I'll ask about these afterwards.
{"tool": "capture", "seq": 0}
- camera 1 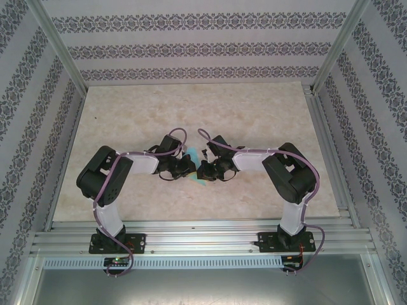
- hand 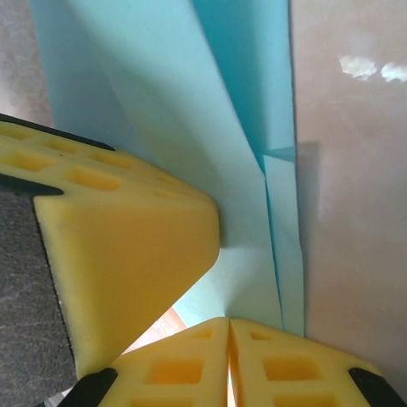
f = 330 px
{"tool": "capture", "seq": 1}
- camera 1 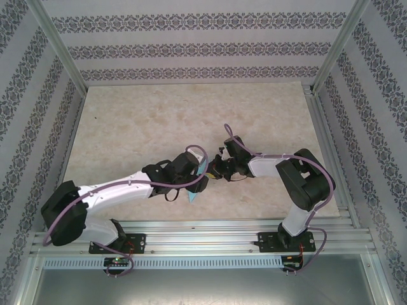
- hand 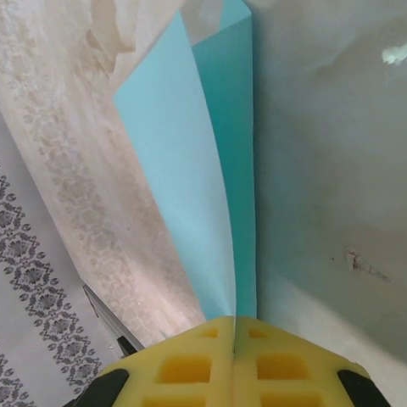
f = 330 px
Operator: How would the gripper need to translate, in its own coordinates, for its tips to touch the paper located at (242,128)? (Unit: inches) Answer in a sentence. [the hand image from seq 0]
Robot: For the jaws to reach the paper located at (242,128), they need to travel 0.0 in to the right, 2.2 in up and 0.0 in forward.
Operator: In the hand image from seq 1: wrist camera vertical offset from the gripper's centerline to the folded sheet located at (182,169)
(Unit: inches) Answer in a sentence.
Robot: From the hand camera's perspective, the folded sheet located at (182,169) is offset from the gripper centerline by 1.3 in up.
